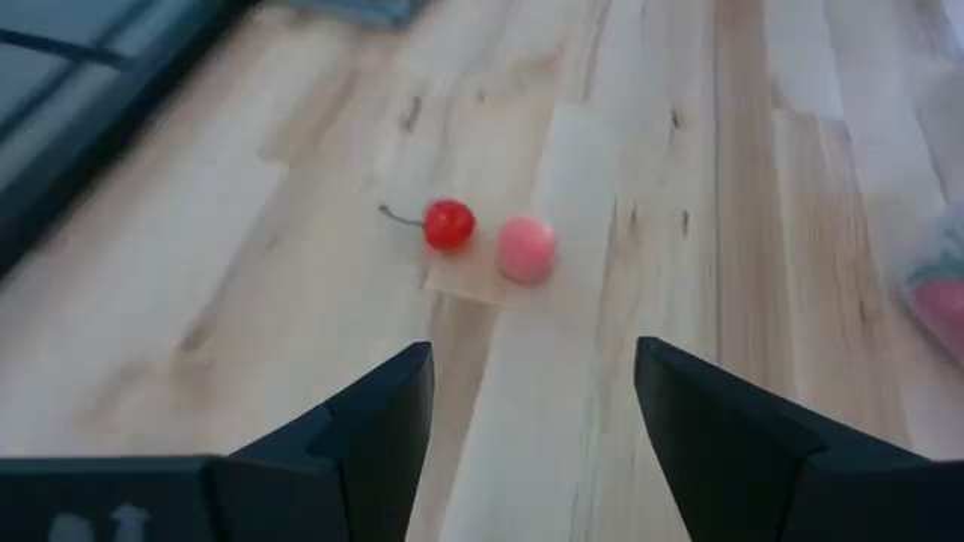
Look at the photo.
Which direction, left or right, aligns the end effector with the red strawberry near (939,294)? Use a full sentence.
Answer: In the photo, the red strawberry near (939,294) is found to the right of the gripper.
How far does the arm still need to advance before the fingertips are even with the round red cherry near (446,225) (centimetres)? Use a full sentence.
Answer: Depth-wise, along the approach, the round red cherry near (446,225) lies in front of the fingers by 12.6cm.
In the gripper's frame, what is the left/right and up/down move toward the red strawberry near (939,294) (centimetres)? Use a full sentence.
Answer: To center the red strawberry near (939,294) on the tool axis, the gripper moves 18.5cm to the right and 2.3cm down.
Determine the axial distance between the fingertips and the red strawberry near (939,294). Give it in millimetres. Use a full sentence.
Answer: Along the tool axis, the red strawberry near (939,294) sits beyond the tool tip by 98mm.
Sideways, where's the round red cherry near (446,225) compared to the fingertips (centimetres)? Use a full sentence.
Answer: Relative to the jaws, the side-to-side position of the round red cherry near (446,225) is 2.9cm to the left.
